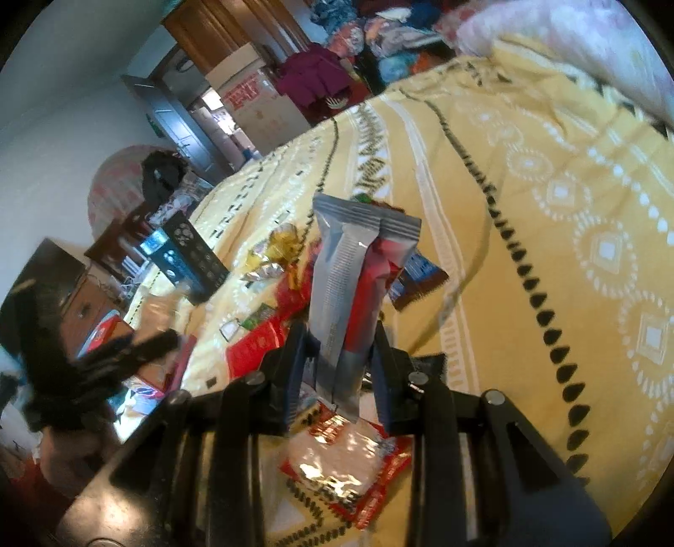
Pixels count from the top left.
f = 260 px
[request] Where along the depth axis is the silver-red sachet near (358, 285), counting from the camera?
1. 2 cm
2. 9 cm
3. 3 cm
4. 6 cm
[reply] 2. 9 cm
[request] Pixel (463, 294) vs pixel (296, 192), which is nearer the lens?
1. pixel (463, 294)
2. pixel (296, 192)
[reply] 1. pixel (463, 294)
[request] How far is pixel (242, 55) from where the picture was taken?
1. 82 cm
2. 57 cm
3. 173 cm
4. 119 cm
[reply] 4. 119 cm
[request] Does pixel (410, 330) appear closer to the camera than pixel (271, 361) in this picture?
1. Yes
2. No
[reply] 2. No
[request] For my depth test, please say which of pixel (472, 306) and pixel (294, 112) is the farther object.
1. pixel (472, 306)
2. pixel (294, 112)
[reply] 2. pixel (294, 112)
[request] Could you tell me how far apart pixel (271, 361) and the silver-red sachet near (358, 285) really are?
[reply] 4 cm.
